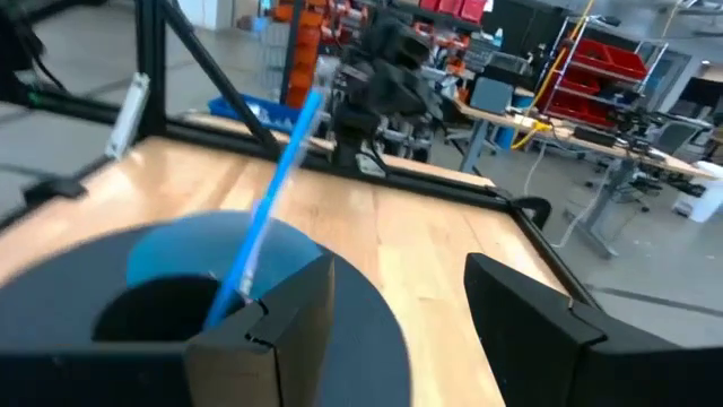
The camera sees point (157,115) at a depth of 65.2 cm.
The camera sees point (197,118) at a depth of 76.0 cm.
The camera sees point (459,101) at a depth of 225.6 cm.
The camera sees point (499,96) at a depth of 219.2 cm.
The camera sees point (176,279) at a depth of 21.7 cm.
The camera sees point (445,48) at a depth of 204.3 cm.
